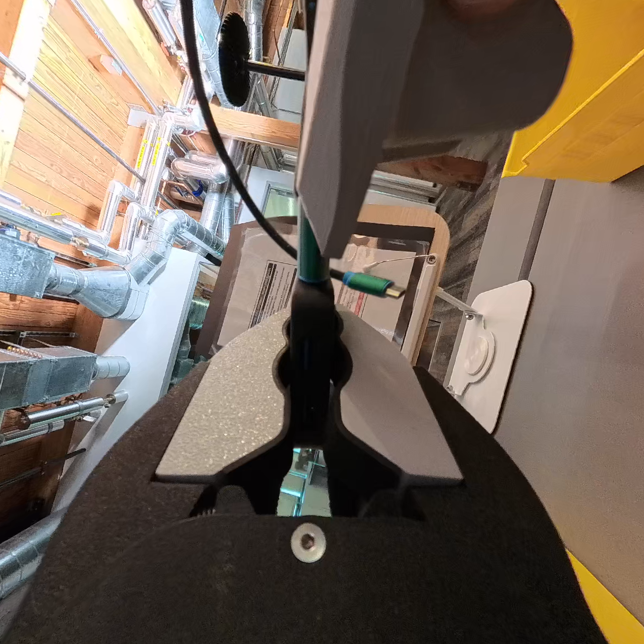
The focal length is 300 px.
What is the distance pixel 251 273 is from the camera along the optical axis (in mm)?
500

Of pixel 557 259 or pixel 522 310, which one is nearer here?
pixel 557 259

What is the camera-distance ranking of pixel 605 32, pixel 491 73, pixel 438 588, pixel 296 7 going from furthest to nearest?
1. pixel 296 7
2. pixel 605 32
3. pixel 491 73
4. pixel 438 588

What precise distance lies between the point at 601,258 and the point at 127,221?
3.04 meters

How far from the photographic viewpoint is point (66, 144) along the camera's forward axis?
242.7cm

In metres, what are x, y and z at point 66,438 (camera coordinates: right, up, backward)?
(-2.530, -1.160, -2.785)

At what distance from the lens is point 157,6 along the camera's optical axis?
2236mm

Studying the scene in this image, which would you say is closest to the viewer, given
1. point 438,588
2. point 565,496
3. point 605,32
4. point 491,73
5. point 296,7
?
point 438,588

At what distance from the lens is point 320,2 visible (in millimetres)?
64

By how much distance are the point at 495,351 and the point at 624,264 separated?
0.601ft

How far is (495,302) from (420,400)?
46.7cm

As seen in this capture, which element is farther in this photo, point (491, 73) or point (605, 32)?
point (605, 32)

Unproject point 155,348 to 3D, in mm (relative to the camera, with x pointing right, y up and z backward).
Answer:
(-1623, -272, -2805)

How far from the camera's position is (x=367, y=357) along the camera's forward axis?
0.323ft

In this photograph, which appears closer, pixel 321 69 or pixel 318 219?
pixel 321 69

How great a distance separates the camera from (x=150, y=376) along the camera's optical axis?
2786 millimetres

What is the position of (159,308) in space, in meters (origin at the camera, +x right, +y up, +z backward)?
(-1.588, 0.123, -2.831)

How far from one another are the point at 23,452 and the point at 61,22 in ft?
11.60

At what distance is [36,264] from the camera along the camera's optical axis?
1.79 meters

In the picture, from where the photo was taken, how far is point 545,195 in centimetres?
43.8

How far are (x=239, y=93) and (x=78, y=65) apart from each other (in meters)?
1.65

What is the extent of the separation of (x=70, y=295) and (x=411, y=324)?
267.0 cm

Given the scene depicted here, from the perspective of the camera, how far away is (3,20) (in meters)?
1.73
